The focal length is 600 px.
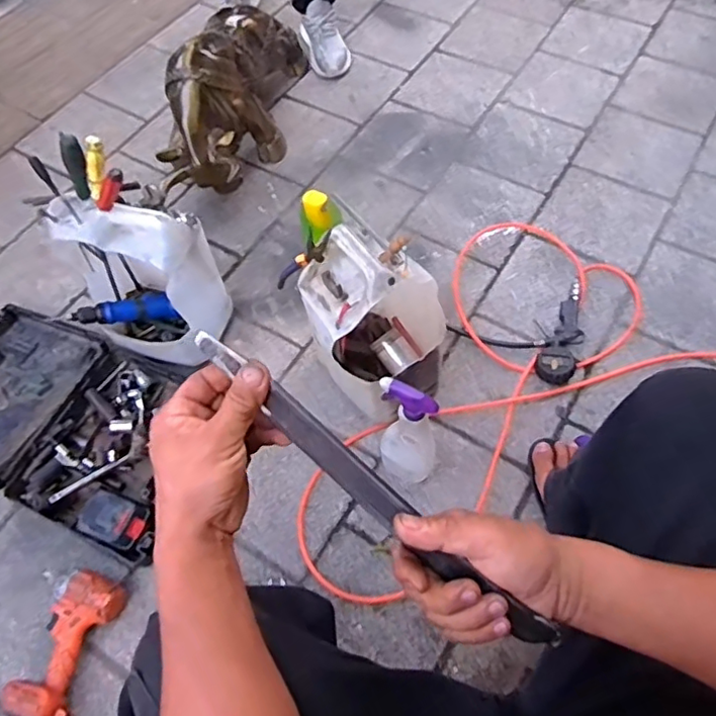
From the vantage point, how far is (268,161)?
1.479m

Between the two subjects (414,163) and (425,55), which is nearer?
(414,163)

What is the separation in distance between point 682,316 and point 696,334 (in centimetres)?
4.6

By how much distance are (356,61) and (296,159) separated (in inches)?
15.28

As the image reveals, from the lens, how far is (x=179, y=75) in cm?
120.1

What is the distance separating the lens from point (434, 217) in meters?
1.370

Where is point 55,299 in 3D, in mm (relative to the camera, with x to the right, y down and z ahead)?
(-646, -124, 1287)

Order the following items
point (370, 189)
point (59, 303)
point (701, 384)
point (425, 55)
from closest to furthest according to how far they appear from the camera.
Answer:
point (701, 384) → point (59, 303) → point (370, 189) → point (425, 55)

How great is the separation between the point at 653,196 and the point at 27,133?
157.8 cm

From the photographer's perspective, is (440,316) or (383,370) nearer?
(440,316)

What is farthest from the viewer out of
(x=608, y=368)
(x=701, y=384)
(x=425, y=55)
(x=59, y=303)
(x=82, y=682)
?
(x=425, y=55)

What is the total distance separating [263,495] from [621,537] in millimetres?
628

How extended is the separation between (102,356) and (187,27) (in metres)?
1.089

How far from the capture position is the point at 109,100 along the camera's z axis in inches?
62.49

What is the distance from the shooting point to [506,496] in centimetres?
105.6

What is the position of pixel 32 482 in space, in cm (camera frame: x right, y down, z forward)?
(-55.9, 21.5, 103.7)

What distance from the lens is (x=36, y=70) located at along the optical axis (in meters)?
1.708

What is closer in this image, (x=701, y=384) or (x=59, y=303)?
(x=701, y=384)

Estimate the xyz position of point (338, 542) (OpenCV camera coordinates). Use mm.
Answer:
(-33, 313, 1022)

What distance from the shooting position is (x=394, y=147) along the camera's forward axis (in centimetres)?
149.4

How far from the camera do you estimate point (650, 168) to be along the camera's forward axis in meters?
1.411

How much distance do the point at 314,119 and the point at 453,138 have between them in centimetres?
35.8

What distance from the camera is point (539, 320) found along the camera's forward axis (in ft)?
3.959
